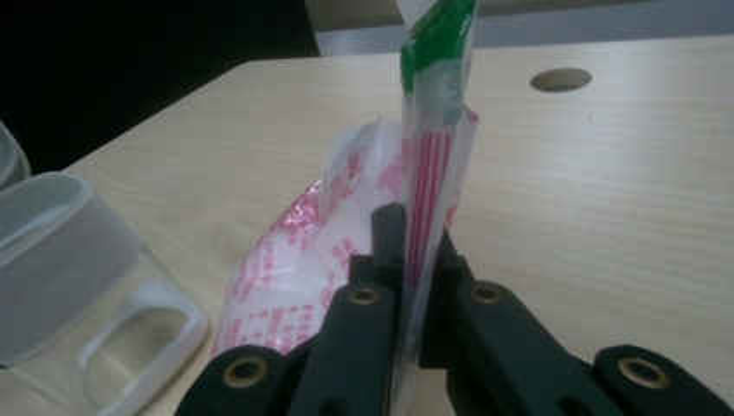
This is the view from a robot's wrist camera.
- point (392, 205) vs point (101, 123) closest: Point (392, 205).
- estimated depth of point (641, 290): 17.0 cm.
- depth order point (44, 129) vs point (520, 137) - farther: Point (44, 129).
